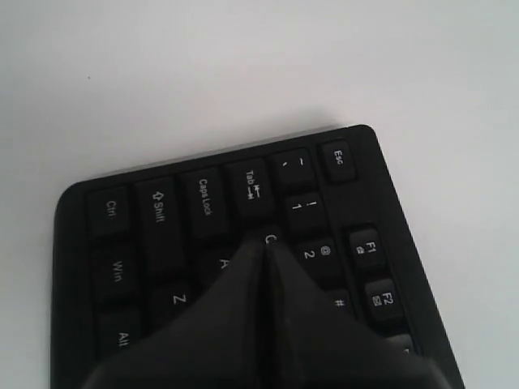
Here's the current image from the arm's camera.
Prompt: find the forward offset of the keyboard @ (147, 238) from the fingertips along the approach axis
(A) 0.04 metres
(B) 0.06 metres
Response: A

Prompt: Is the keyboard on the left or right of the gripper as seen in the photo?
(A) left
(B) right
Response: A

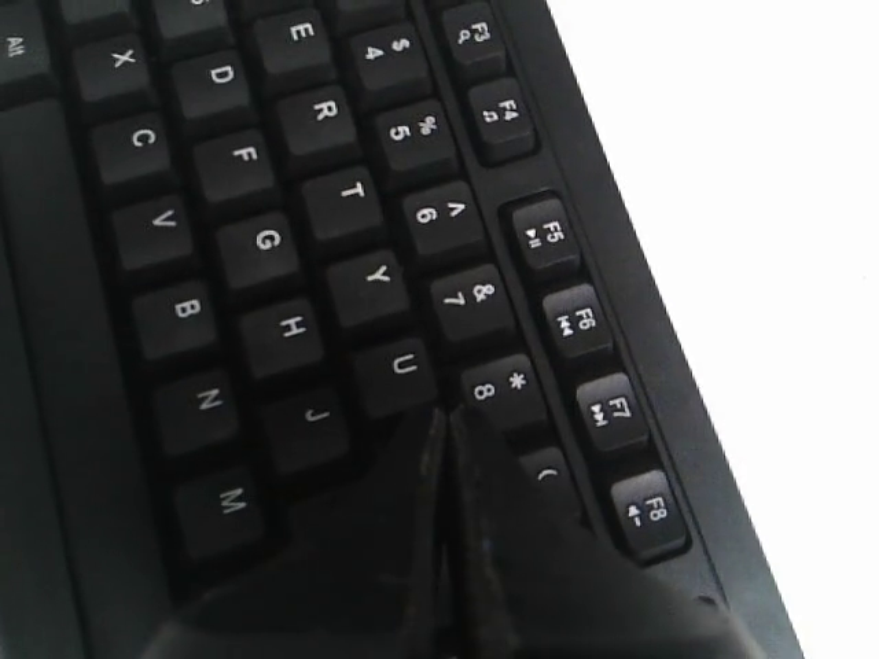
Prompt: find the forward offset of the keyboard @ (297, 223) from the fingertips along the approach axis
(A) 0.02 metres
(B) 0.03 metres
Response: B

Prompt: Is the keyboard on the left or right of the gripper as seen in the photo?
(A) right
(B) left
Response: B

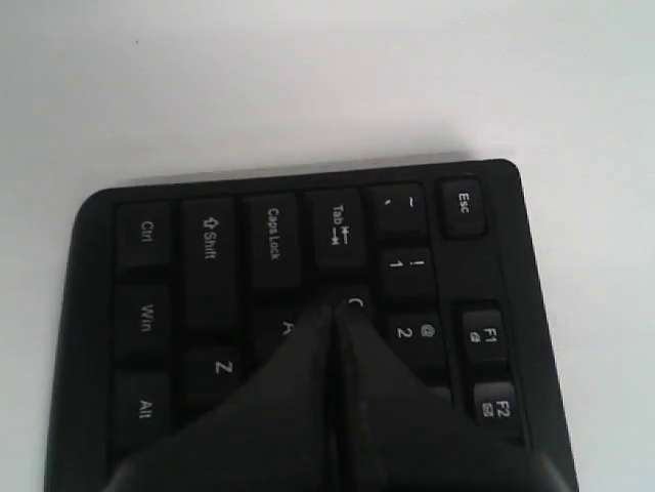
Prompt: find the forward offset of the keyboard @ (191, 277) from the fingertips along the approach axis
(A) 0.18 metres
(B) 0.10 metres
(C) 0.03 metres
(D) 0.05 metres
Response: C

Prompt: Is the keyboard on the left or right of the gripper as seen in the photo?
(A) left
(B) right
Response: A

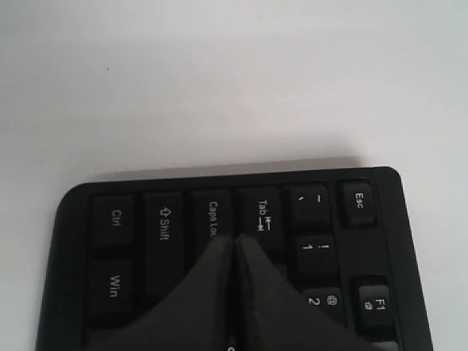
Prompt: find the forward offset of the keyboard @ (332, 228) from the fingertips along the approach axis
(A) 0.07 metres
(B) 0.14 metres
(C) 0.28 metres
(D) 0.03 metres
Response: D

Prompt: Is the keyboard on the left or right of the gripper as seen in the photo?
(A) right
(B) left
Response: A

